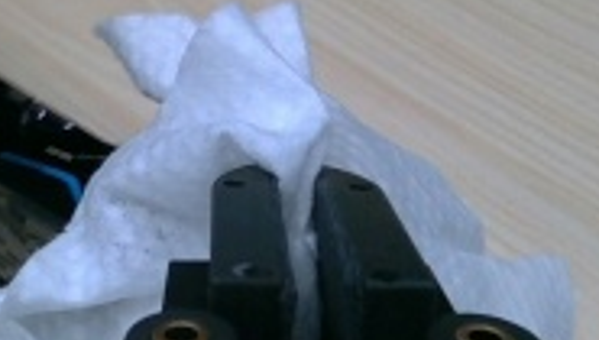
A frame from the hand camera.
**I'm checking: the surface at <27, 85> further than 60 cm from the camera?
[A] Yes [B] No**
B

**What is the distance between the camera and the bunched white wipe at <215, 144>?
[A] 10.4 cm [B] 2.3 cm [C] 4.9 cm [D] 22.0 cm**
A

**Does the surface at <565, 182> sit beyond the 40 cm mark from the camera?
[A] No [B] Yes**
A

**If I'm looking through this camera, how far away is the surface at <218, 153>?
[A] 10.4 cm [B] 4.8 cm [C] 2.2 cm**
A

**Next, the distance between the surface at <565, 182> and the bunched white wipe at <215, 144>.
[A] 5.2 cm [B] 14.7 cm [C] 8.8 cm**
B

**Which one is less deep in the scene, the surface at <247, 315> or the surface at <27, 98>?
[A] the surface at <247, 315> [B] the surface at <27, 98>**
A

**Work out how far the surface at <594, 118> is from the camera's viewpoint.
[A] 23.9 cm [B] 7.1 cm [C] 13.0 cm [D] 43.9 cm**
A

